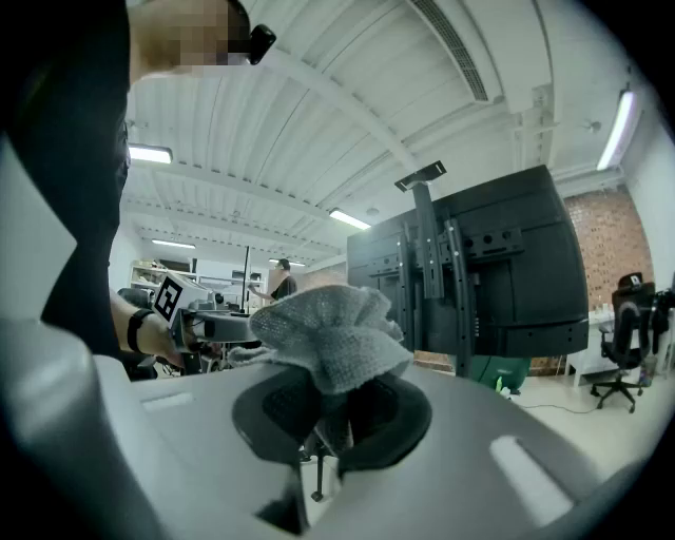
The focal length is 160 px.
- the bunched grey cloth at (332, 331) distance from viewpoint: 0.08 m
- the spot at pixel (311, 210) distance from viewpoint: 2.70 m
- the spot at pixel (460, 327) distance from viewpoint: 0.42 m
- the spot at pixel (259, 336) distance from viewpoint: 0.09 m
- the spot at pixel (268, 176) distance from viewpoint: 1.96 m
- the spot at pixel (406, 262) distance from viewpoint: 0.62 m
